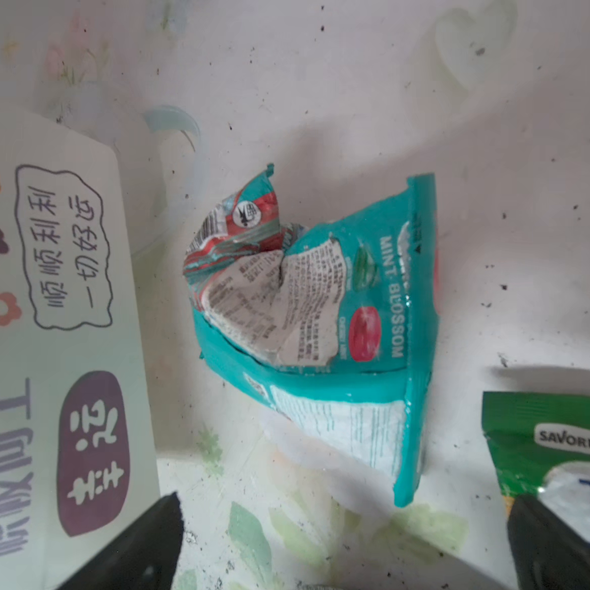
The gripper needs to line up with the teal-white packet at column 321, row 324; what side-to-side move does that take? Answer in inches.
left by 0.3 inches

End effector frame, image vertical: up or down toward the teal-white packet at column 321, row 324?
up

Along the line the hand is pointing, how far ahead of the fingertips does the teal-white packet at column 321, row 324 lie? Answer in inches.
around 1.8 inches

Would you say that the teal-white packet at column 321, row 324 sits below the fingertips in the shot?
no

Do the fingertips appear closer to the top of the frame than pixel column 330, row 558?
yes

